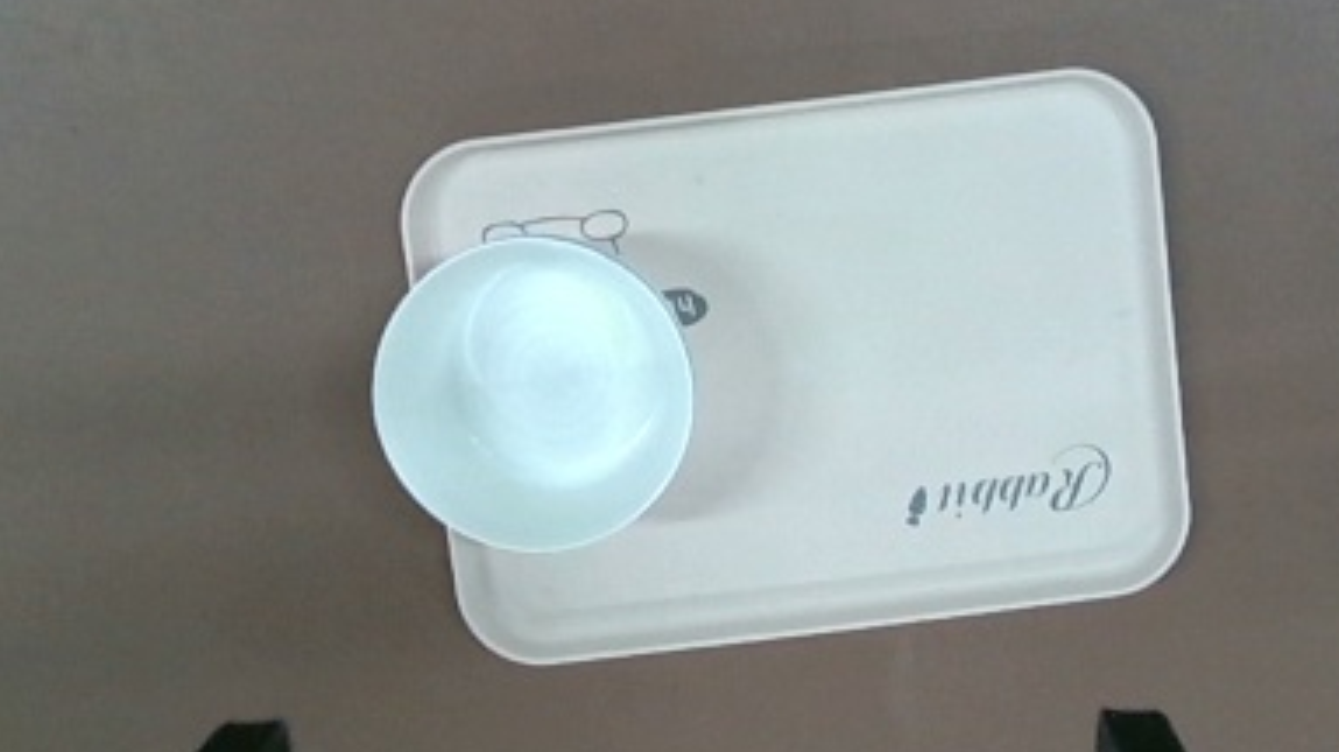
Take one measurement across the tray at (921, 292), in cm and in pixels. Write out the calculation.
True size ≈ 22.0 cm
Edge pixels: (769, 105), (831, 630)
Size in pixels = √((831 - 769)² + (630 - 105)²) = 529 px
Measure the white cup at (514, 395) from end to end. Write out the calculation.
True size ≈ 11.8 cm
Edge pixels: (375, 395), (690, 395)
Size in pixels = 690 - 375 = 315 px
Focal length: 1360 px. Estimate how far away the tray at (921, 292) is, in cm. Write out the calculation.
Distance from the camera = focal length × true size / size in pixels = 1360 × 22.0 / 529 = 56.6 cm
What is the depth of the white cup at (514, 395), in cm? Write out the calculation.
Distance from the camera = focal length × true size / size in pixels = 1360 × 11.8 / 315 = 50.9 cm
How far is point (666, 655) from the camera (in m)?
0.571
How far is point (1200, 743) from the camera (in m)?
0.579
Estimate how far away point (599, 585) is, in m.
0.565
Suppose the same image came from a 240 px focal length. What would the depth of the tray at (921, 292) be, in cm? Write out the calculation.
Distance from the camera = focal length × true size / size in pixels = 240 × 22.0 / 529 = 10.0 cm
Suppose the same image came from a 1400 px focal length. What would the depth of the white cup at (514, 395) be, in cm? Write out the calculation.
Distance from the camera = focal length × true size / size in pixels = 1400 × 11.8 / 315 = 52.4 cm
